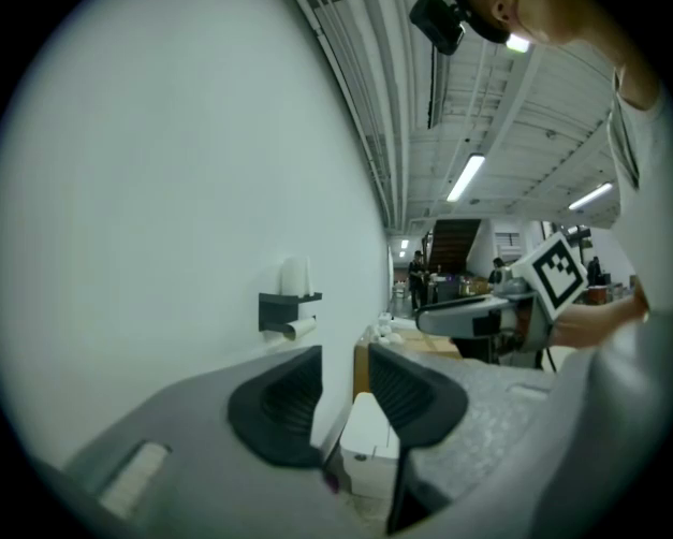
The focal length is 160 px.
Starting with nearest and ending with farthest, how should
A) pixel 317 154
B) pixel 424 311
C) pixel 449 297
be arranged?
pixel 424 311 → pixel 317 154 → pixel 449 297

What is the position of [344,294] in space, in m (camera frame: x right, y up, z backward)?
(0.044, -0.149, -0.944)

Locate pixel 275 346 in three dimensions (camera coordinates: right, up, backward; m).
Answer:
(-0.164, -0.207, -0.398)

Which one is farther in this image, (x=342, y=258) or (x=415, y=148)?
(x=415, y=148)

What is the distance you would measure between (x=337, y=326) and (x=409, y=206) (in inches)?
119.69

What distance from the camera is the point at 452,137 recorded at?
51.55 inches

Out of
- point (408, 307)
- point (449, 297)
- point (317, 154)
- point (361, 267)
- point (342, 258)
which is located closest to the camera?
point (317, 154)

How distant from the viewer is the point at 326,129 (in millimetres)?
704

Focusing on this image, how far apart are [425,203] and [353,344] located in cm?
296.1

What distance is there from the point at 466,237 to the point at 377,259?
9.696 ft

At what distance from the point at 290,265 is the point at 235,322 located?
0.184m

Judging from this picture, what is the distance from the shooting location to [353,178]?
3.882 feet

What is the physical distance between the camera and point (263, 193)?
363 mm

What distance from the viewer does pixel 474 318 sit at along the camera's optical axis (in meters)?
0.124

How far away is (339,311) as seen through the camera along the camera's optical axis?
873mm

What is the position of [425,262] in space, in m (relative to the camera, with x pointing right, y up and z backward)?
(2.598, 0.200, -4.365)

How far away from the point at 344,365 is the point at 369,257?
1141mm

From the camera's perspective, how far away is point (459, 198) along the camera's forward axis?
2.351m

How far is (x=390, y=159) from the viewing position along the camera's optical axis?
1.476m

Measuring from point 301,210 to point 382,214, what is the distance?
290.4cm

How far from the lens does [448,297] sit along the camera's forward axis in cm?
301.8

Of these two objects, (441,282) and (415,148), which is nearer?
(415,148)

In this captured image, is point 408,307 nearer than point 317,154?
No
